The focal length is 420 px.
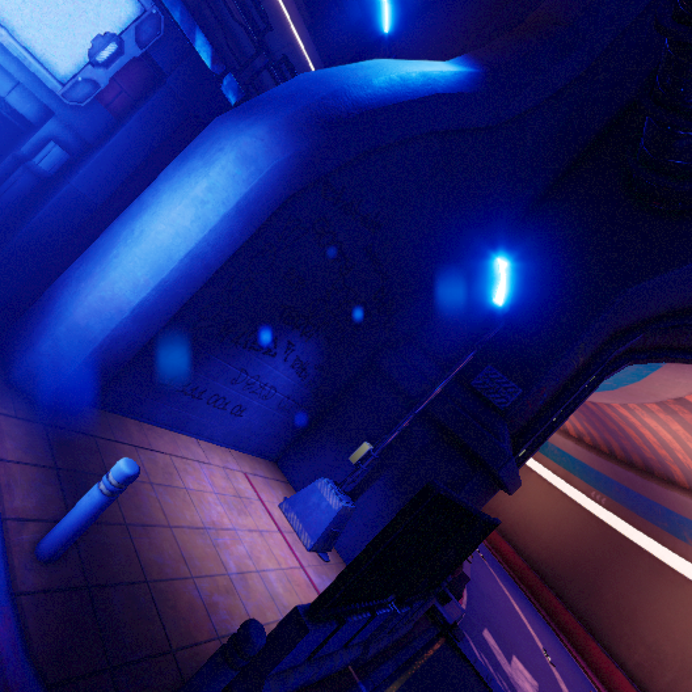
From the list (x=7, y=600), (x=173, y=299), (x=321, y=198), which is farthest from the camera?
(x=321, y=198)

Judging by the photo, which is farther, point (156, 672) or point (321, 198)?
point (321, 198)

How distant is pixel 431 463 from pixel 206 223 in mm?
6626

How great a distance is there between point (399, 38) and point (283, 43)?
4215 mm

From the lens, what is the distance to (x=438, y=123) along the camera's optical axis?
6.48 meters

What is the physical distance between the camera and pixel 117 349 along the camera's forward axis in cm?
524

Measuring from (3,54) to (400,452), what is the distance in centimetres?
908

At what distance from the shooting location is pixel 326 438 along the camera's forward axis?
10.1 metres

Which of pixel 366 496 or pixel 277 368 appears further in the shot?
pixel 366 496

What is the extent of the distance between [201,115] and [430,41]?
9.84 m

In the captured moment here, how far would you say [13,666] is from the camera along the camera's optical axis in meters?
2.84

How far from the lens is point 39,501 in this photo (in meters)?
3.99

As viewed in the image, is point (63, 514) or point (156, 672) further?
point (63, 514)

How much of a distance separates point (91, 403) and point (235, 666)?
4156mm

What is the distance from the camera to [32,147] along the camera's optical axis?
5.21m

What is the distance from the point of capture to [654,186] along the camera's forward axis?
935 centimetres

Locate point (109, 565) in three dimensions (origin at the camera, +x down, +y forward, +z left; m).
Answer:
(2.14, 4.10, 2.34)

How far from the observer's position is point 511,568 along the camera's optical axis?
116 ft

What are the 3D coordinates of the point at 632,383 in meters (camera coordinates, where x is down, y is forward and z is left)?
(1.40, 17.55, -11.26)

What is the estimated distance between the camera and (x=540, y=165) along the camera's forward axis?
9.89 m

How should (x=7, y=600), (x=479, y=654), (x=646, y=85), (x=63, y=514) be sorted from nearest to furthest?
(x=7, y=600)
(x=63, y=514)
(x=646, y=85)
(x=479, y=654)

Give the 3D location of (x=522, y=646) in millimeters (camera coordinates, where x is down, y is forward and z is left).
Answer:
(11320, 17057, -6584)

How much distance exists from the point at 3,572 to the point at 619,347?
12.8m
